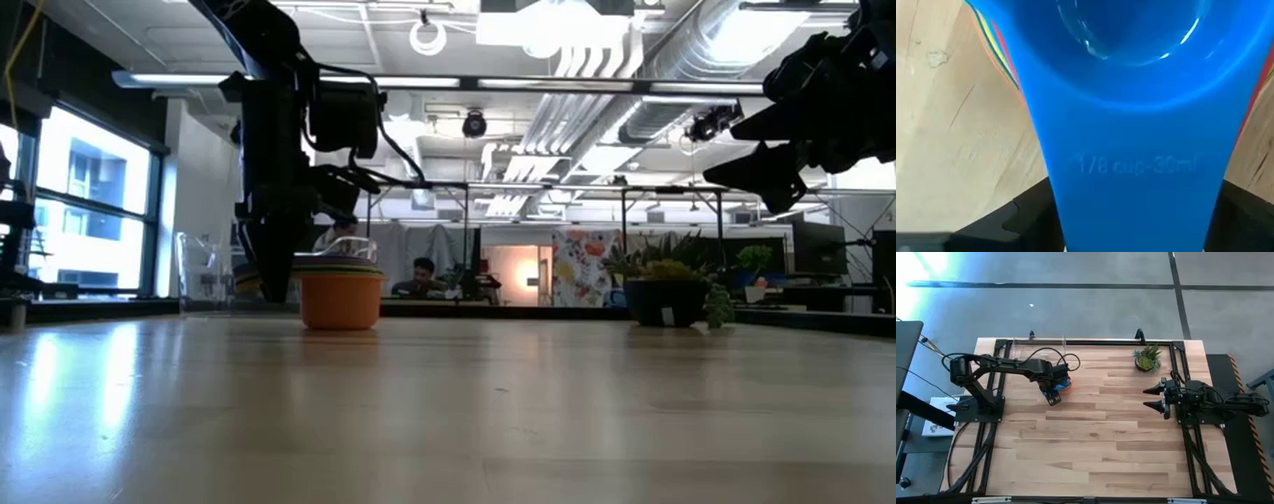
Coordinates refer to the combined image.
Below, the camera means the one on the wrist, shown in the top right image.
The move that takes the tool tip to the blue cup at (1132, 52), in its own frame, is 0.2 in left, 2.0 in up and 1.2 in back.
